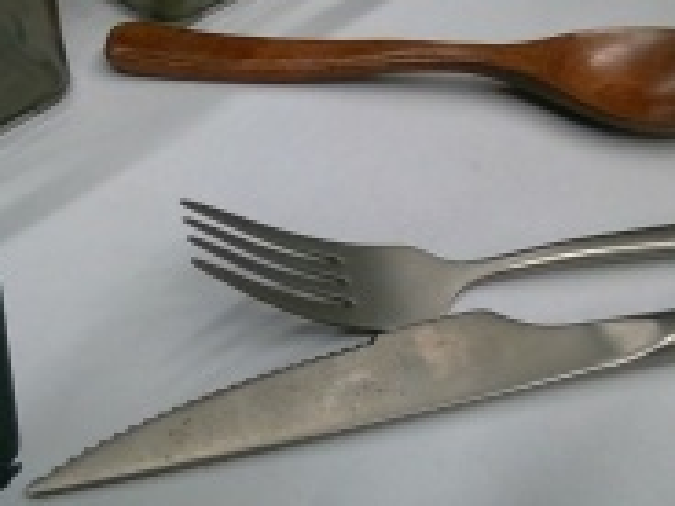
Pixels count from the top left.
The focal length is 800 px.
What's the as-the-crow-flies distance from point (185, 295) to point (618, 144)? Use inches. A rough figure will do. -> The real-world distance between point (185, 295) and point (618, 144) is approximately 5 inches.
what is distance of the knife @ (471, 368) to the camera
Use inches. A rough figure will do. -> The knife @ (471, 368) is at a depth of 6 inches.
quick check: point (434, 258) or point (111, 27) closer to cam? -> Of the two, point (434, 258) and point (111, 27), the one nearest the camera is point (434, 258).
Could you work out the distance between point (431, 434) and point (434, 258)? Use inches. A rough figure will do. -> The straight-line distance between point (431, 434) and point (434, 258) is 2 inches.
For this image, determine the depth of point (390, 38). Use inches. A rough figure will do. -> Point (390, 38) appears at a camera distance of 9 inches.
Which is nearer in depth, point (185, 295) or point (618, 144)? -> Of point (185, 295) and point (618, 144), the shallower in depth is point (185, 295).
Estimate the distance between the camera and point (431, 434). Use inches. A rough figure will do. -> The distance from the camera to point (431, 434) comes out to 6 inches.
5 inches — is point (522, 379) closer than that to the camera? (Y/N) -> N
